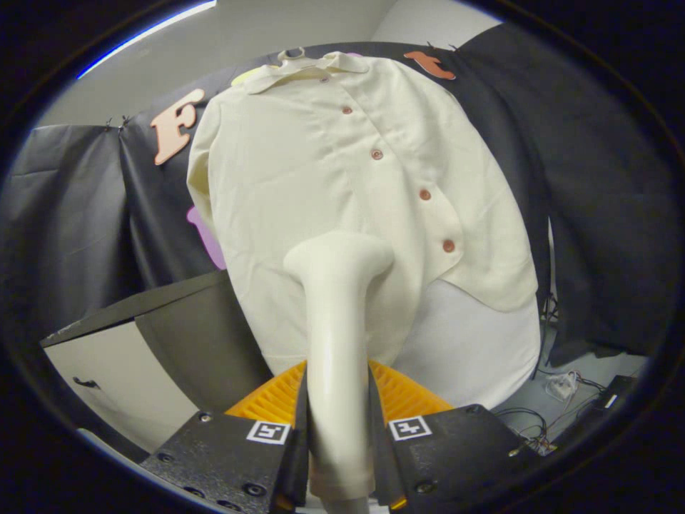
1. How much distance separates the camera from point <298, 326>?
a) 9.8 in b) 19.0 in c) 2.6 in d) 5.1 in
a)
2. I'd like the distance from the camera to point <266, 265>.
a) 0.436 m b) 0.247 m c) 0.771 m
b)
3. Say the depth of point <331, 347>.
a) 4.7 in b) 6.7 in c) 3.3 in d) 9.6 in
a)
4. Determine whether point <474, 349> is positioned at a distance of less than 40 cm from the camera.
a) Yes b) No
a)
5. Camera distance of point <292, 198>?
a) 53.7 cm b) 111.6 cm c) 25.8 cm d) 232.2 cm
c)
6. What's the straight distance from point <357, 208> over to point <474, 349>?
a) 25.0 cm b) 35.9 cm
a)
